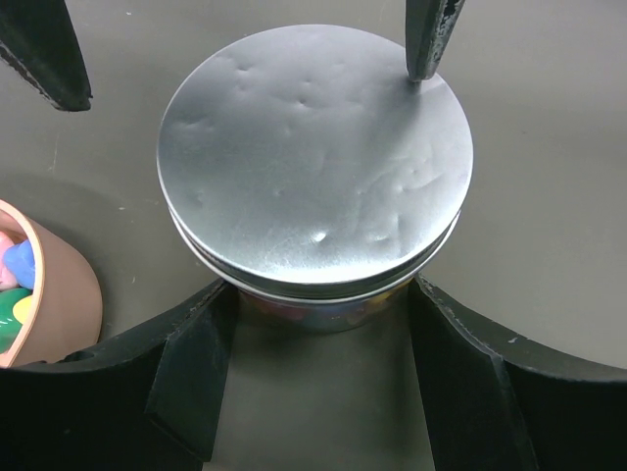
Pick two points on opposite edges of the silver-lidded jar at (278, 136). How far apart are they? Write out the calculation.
Real span ≈ 8.2 cm
Edge pixels: (195, 71), (430, 257)
Span in the image = √((430 - 195)² + (257 - 71)²) = 300 px
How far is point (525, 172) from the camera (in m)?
0.17
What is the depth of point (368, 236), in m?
0.09
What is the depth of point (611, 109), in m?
0.18
